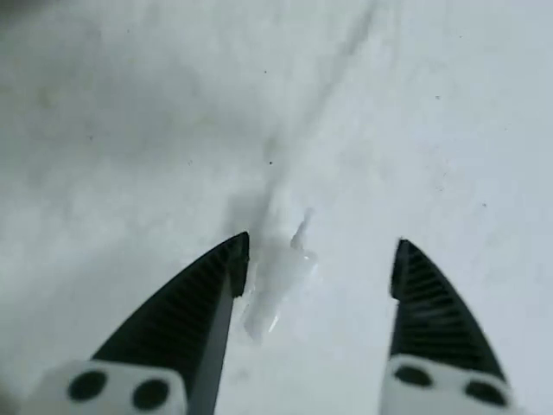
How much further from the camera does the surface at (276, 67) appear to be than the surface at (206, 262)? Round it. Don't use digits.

four centimetres

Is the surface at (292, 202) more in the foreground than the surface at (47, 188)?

no

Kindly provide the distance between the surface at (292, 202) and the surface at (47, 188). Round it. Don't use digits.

ten centimetres

